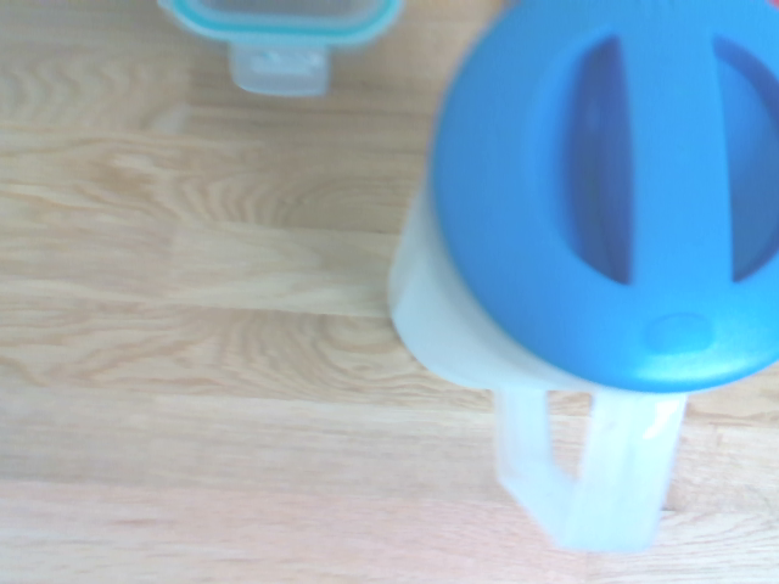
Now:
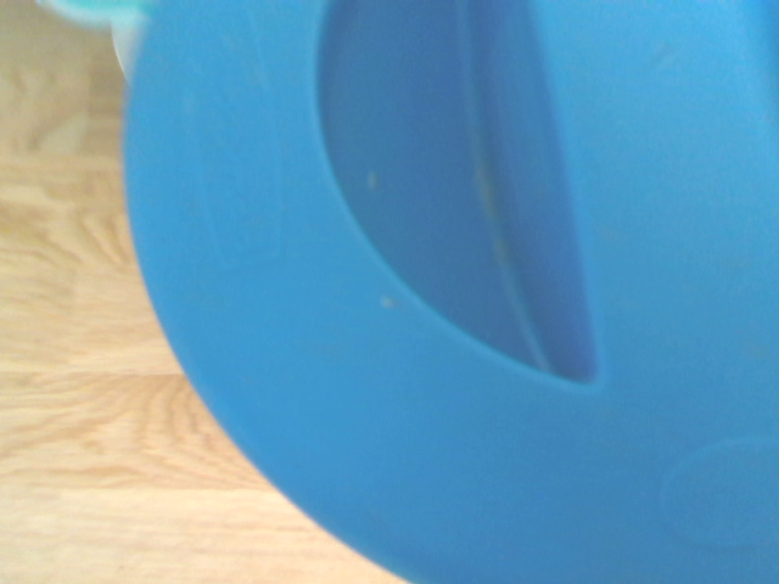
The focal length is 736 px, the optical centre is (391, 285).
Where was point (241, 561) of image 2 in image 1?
[294, 456]
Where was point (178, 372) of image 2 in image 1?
[253, 307]
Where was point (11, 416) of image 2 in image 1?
[118, 335]
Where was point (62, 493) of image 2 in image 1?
[157, 397]
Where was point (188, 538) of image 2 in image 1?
[253, 437]
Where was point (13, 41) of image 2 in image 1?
[130, 40]
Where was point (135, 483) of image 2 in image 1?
[214, 392]
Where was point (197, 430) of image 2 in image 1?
[265, 353]
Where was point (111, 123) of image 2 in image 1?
[206, 111]
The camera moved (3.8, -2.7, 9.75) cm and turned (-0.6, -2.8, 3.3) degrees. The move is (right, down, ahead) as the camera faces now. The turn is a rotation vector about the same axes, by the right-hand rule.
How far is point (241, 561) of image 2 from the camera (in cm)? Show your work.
Same point in image 1: (294, 456)
Lens distortion: small
Corrected for the turn = (294, 456) rotated by (0.6, 2.8, -3.3) degrees = (340, 451)
Parallax in y = 451 - 561 = -110 px
Pixels from centre = 451 - 285 = 166 px
Depth = (focal length * move down - pixels from centre * move ahead) / parallax = (736 * (-2.7) - 166 * 9.75) / (-110) = (-1987.2 - 1618.5) / (-110) = -3605.7 / (-110) = 32.8 cm
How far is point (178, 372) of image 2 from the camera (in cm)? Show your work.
Same point in image 1: (253, 307)
Lens distortion: small
Corrected for the turn = (253, 307) rotated by (0.6, 2.8, -3.3) degrees = (291, 306)
Parallax in x = 291 - 178 = 113 px
Pixels from centre = 291 - 391 = -100 px
Depth = (focal length * move right - pixels from centre * move ahead) / parallax = (736 * 3.8 - (-100) * 9.75) / 113 = (2796.8 - (-975)) / 113 = 3771.8 / 113 = 33.4 cm
